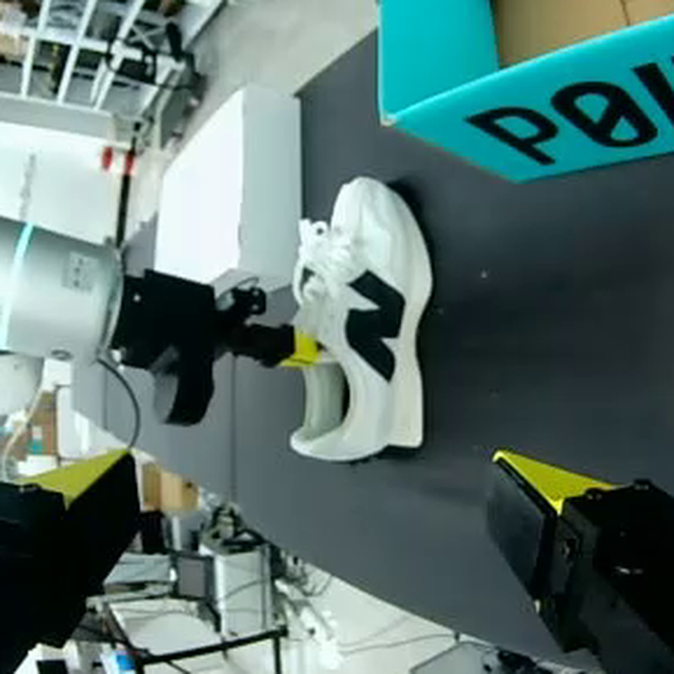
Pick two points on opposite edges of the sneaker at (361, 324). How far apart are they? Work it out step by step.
Real size ~ 28.1 cm
Edge pixels: (360, 458), (364, 178)
Size in the image = sqrt((364 - 360)**2 + (458 - 178)**2) = 280 px
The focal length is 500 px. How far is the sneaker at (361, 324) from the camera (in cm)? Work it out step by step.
Depth = focal length * real size / size in the image = 500 * 28.1 / 280 = 50.2 cm
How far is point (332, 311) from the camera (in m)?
0.458
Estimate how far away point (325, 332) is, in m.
0.453
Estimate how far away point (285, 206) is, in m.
0.679
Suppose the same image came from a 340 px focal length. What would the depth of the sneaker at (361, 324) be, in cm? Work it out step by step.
Depth = focal length * real size / size in the image = 340 * 28.1 / 280 = 34.1 cm
